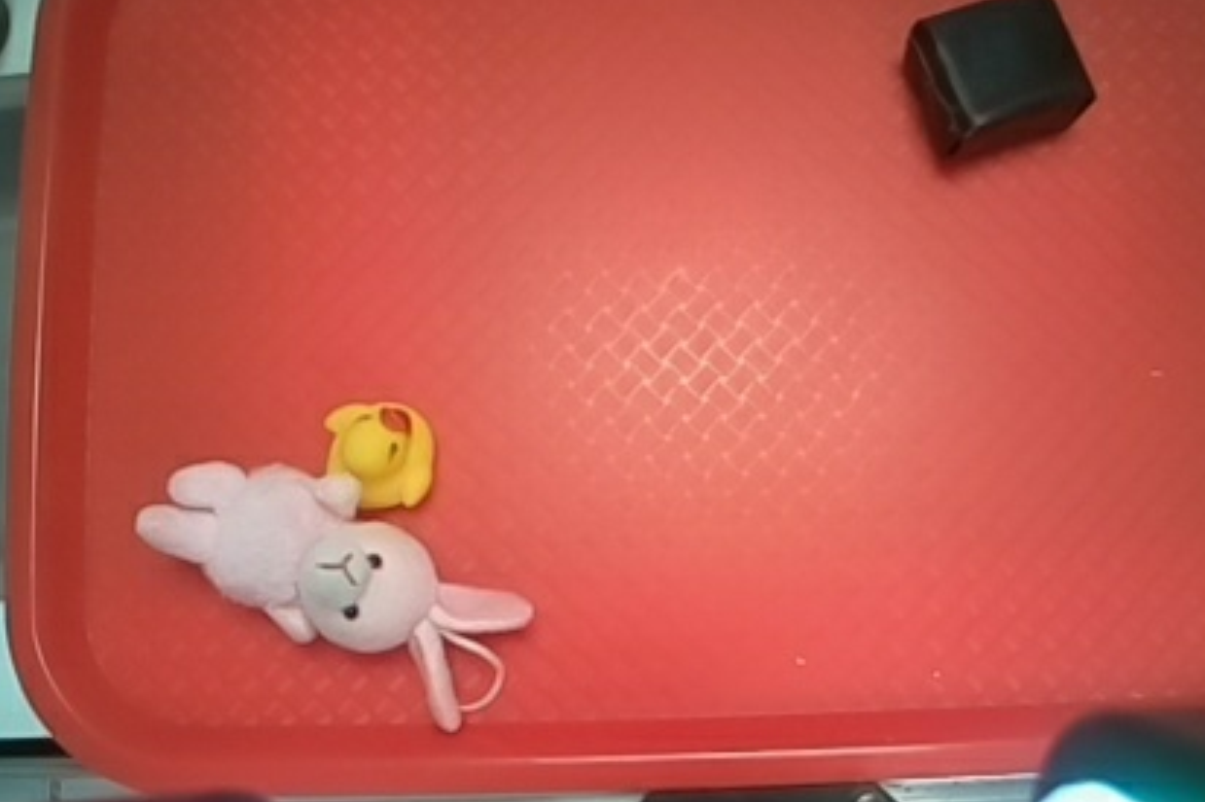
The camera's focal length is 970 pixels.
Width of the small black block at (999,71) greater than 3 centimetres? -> Yep
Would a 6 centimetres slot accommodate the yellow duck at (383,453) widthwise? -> Yep
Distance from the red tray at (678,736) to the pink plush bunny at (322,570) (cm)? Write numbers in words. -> Eleven centimetres
